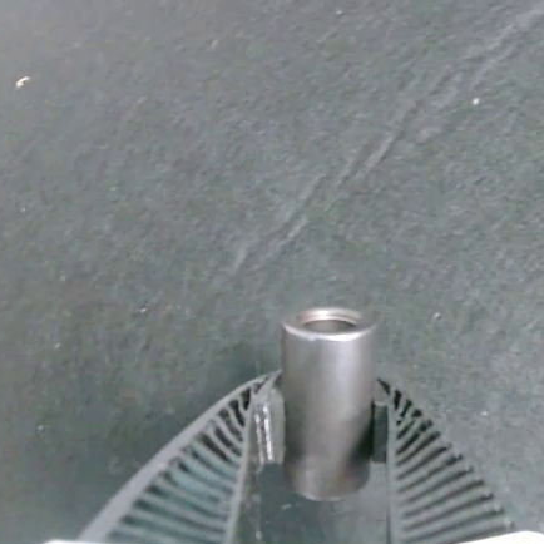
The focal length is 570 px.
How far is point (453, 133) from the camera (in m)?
0.18
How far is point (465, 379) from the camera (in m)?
0.16
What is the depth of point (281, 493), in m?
0.17
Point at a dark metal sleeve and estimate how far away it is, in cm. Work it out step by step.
Location: (327, 376)
Edges: (329, 307), (329, 499)
Size in pixels = 499 − 307 = 192 px
Real size ≈ 4.2 cm
Distance = focal length × real size / size in pixels = 570 × 4.2 / 192 = 12.5 cm
